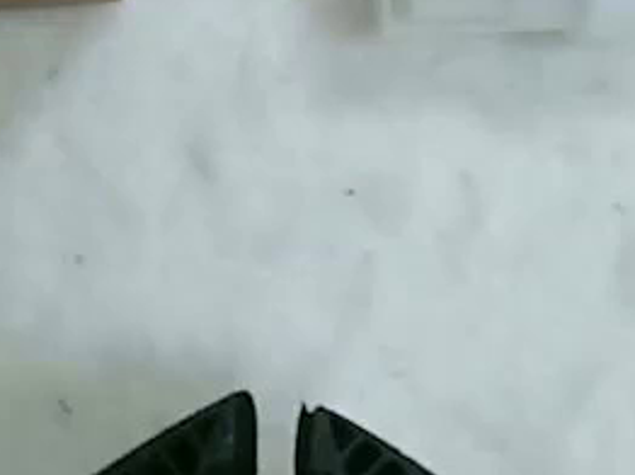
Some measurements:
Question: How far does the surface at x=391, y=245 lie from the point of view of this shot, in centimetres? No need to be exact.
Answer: 18 cm

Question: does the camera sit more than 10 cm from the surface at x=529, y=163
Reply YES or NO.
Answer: YES

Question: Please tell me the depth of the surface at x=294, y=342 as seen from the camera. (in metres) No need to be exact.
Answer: 0.18 m

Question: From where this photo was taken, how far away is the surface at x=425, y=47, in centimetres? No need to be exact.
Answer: 19 cm

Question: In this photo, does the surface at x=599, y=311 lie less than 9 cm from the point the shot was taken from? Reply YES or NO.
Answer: NO

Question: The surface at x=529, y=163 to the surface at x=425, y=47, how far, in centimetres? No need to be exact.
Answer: 3 cm

